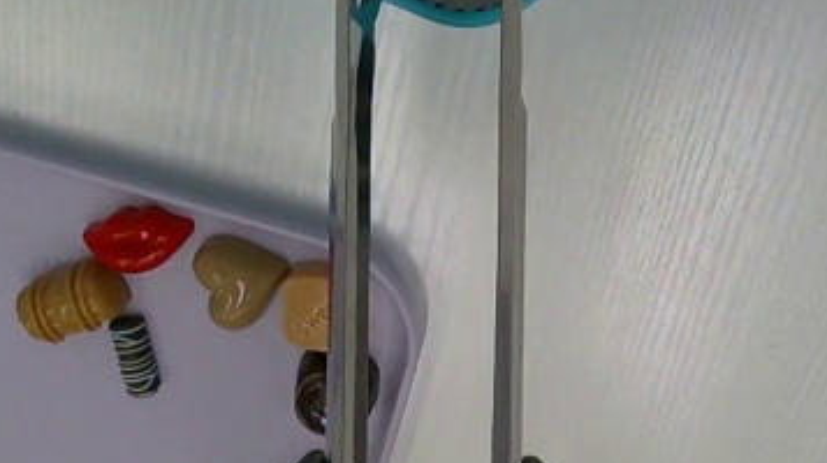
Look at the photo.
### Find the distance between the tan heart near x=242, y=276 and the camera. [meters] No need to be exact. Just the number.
0.27

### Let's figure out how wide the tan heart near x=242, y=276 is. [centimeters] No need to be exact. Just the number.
3

